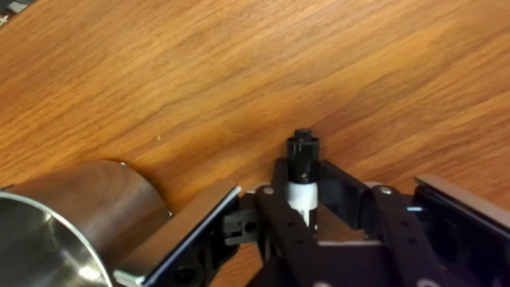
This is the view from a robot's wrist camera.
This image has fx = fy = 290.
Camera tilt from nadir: 14°
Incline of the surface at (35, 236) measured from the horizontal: 84°
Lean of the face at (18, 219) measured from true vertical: 2°
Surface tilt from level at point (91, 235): 85°
